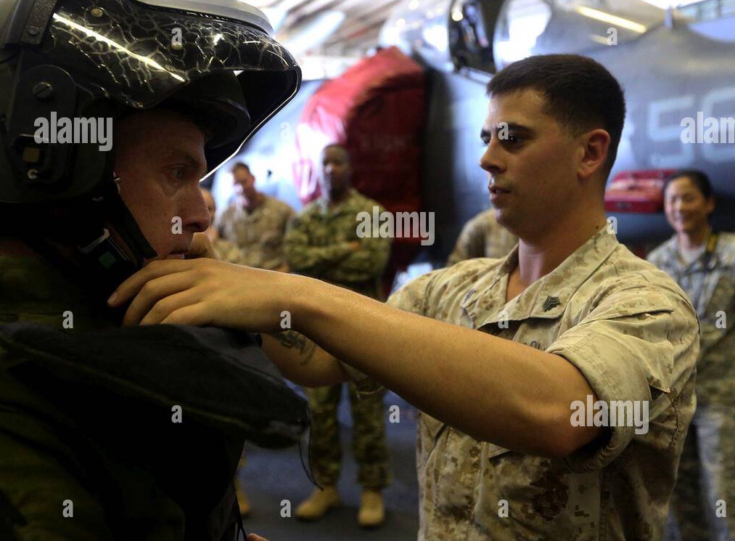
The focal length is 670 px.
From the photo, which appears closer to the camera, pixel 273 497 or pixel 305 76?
pixel 273 497

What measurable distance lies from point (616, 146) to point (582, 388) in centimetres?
69

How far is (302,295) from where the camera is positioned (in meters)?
0.81

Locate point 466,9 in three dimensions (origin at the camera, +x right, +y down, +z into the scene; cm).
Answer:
(53, -140, 352)

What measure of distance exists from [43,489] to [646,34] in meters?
3.01

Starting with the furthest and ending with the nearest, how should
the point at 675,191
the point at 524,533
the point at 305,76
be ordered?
the point at 305,76 > the point at 675,191 > the point at 524,533

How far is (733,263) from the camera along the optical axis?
8.82 feet

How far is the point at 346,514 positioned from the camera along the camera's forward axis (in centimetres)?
330

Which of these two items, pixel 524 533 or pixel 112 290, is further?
pixel 524 533

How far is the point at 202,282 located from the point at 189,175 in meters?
0.19

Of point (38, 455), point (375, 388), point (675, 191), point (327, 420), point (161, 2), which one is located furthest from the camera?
point (327, 420)

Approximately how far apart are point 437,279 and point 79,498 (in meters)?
1.00

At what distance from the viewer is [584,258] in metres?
1.27

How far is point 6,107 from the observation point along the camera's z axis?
824 mm

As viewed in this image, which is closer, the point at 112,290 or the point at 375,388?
the point at 112,290

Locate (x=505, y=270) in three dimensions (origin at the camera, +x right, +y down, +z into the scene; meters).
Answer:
(0.30, 0.00, 1.45)

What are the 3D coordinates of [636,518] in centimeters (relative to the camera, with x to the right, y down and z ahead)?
(47, 43, 115)

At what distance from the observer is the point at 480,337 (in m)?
0.84

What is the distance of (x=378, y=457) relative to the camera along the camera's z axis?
3291mm

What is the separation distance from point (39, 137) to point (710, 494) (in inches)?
107

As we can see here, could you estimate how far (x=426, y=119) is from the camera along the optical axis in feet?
13.2

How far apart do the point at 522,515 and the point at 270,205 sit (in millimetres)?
3535

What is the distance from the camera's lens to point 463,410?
0.82 meters
